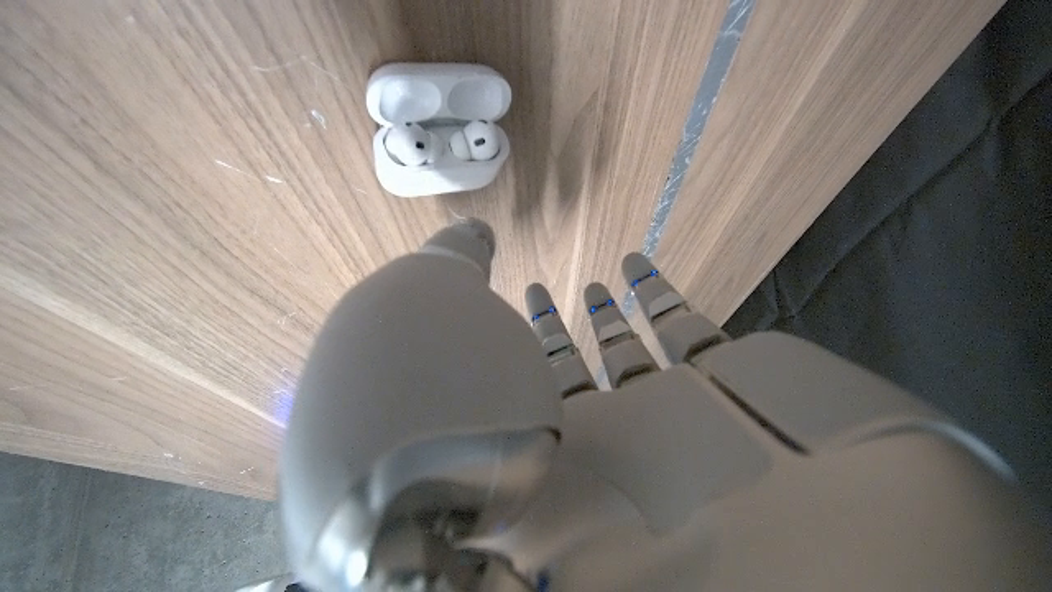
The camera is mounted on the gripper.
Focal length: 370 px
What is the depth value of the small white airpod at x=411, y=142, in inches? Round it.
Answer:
6 in
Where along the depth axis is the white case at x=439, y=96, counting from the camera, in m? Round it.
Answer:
0.14 m
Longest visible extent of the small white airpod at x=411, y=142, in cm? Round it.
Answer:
2 cm
